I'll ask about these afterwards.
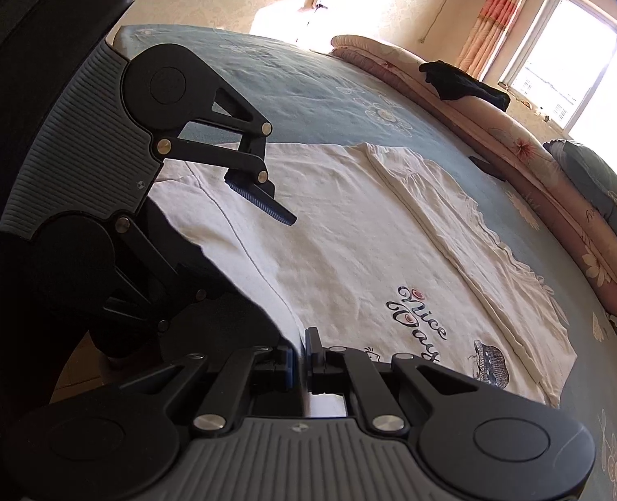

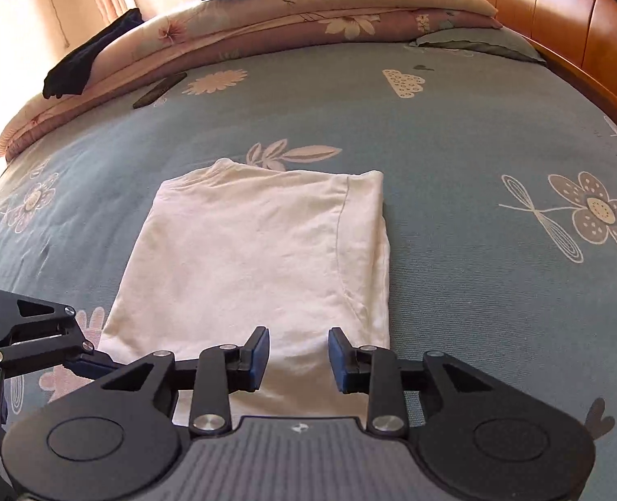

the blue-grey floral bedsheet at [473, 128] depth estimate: 0.34 m
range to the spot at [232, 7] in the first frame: 1.24 m
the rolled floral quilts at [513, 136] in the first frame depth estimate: 0.82 m
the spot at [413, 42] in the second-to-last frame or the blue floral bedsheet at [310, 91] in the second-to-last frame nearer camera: the blue floral bedsheet at [310, 91] in the second-to-last frame
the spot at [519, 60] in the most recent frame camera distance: 0.57 m
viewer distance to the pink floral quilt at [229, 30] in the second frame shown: 0.64 m
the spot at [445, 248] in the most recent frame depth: 0.24 m
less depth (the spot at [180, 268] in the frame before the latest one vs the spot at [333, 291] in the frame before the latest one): the spot at [180, 268] in the frame before the latest one
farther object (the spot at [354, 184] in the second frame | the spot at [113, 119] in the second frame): the spot at [113, 119] in the second frame
